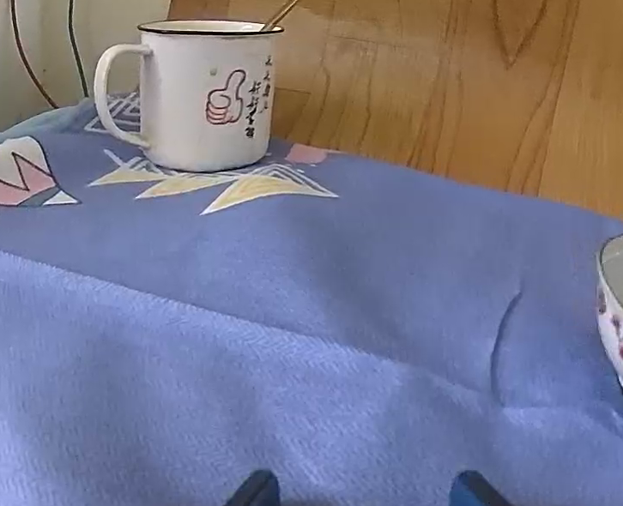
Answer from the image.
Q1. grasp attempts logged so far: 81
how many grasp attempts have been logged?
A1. 81 grasp attempts

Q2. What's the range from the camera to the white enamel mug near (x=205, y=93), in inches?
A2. Maybe 14.3 inches.

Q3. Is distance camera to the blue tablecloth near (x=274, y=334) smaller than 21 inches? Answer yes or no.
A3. Yes.

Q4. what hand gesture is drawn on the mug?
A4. A thumbs up

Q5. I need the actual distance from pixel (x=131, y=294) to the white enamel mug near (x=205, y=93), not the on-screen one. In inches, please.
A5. Just about 6.5 inches.

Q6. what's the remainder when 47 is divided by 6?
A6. 5

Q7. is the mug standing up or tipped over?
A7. The mug is standing upright.

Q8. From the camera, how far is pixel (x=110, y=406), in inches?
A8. Depth: 7.4 inches.

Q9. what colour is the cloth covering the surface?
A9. Blue

